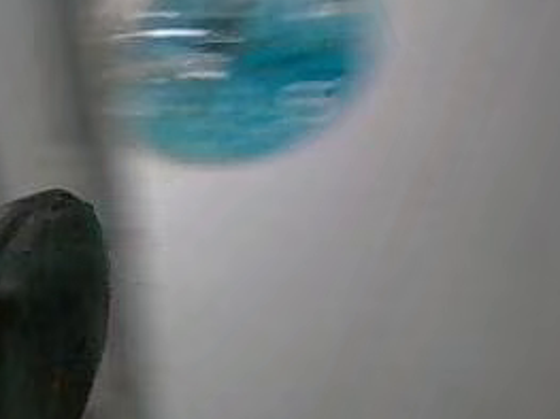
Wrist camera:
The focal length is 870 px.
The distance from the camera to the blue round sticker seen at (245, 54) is 24.8 cm.
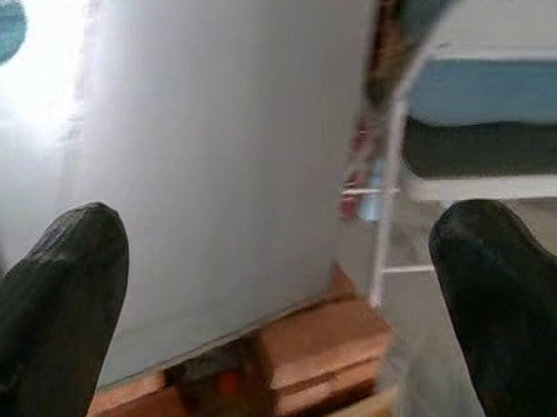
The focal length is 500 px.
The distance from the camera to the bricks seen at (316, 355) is 74.8 cm.
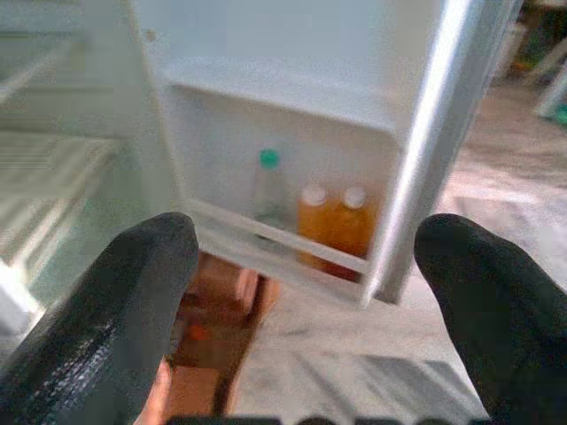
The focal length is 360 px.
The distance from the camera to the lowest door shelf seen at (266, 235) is 53.2 cm.
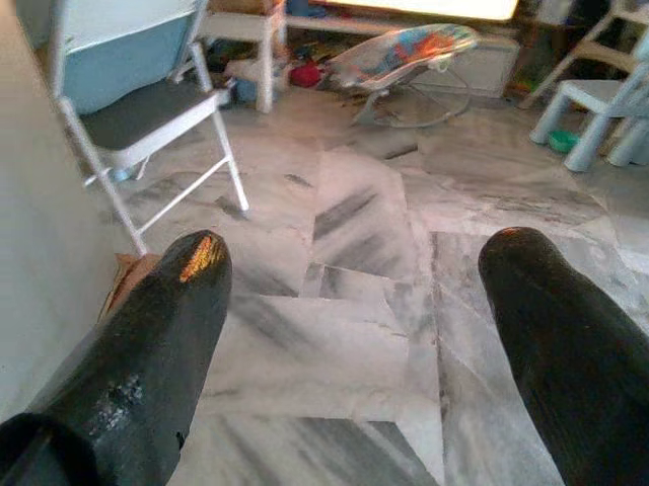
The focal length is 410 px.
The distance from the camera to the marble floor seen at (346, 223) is 128.6 cm.
